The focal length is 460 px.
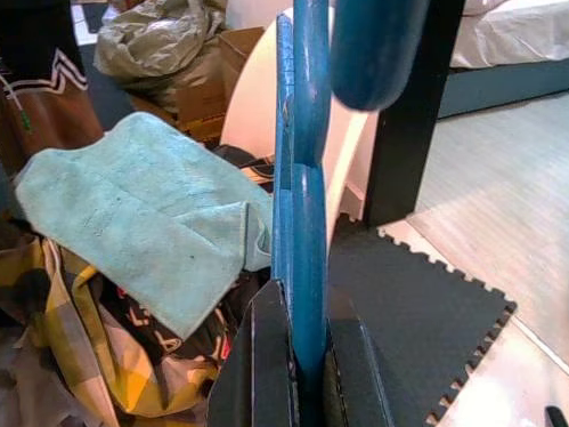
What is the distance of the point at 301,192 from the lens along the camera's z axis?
82 millimetres

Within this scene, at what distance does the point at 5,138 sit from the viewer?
842 mm

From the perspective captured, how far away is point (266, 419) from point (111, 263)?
0.372 m

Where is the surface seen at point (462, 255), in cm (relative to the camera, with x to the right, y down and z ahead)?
(48.2, 11.5, 128.9)

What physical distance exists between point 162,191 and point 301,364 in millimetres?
429

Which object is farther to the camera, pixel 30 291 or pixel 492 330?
pixel 492 330

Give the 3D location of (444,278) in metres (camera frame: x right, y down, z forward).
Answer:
(0.407, 0.166, 1.207)

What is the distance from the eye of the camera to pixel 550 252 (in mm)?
1297

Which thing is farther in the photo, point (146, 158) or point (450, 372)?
point (450, 372)

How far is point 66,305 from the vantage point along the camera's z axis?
15.26 inches

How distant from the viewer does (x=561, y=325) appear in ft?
3.648

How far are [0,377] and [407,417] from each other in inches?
20.20

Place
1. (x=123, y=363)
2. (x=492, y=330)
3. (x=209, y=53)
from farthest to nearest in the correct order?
(x=209, y=53)
(x=492, y=330)
(x=123, y=363)

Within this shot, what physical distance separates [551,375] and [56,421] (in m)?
0.993

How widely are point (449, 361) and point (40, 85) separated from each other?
0.993 meters

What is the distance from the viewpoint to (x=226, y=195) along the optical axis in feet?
1.620

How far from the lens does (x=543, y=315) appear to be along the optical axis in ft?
3.722

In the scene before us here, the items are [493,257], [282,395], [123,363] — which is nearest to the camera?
[282,395]

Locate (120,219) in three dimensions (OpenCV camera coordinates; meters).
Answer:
(-0.152, 0.006, 0.419)

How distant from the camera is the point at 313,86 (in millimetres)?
82

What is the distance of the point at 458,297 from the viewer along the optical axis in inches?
45.60

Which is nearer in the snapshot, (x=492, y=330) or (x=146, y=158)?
(x=146, y=158)

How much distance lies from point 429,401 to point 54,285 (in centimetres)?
80.0
